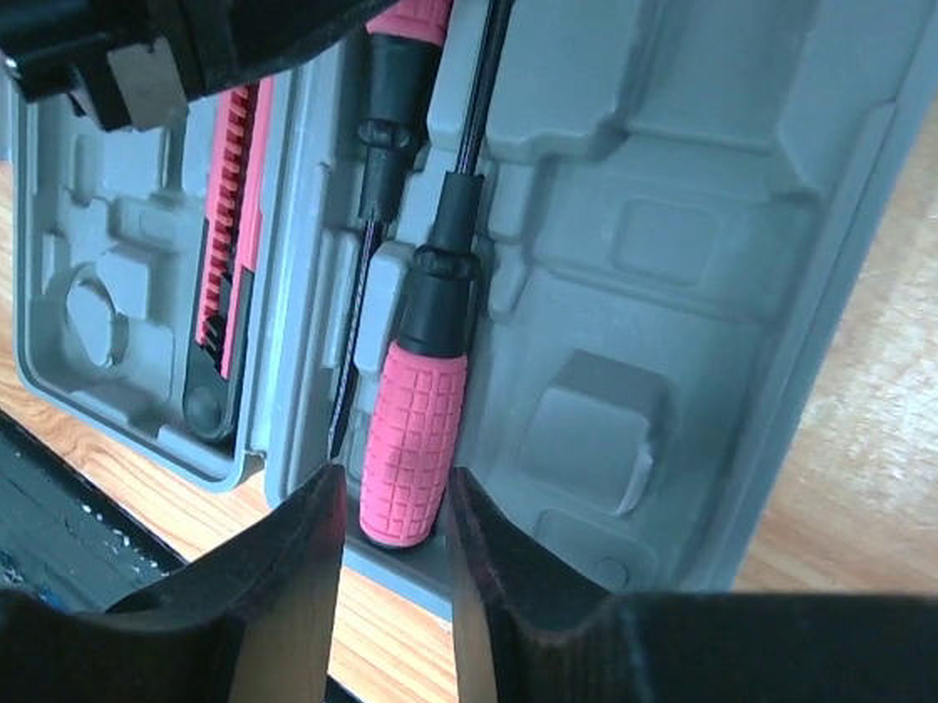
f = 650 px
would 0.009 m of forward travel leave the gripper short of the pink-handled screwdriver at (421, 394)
Yes.
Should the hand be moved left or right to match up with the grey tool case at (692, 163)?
Horizontally, the grey tool case at (692, 163) is offset from the gripper to the right.
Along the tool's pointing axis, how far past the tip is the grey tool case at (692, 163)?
Measured along the approach axis, the fingertips are short of the grey tool case at (692, 163) by 4.2 cm.
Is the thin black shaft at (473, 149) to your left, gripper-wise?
No.
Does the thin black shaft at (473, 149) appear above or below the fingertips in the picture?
In the picture, the thin black shaft at (473, 149) is above the fingertips.
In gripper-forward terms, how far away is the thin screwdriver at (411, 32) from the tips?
Only counting the approach direction, the thin screwdriver at (411, 32) is forward of the fingertip plane by 7.4 cm.
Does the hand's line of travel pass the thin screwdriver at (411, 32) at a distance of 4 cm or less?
No.
